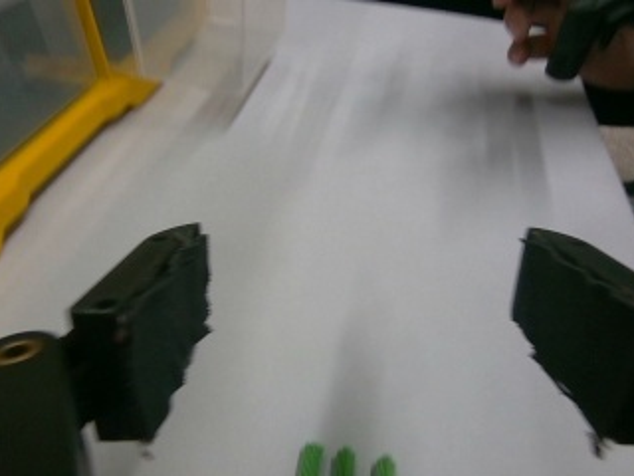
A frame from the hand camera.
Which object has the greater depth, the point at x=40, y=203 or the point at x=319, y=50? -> point at x=319, y=50
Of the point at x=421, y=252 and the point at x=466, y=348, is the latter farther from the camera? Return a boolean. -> false
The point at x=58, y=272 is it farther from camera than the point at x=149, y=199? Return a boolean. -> false
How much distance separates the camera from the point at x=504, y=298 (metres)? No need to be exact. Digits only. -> 0.21
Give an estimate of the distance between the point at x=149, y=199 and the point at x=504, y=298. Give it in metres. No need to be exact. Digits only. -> 0.20
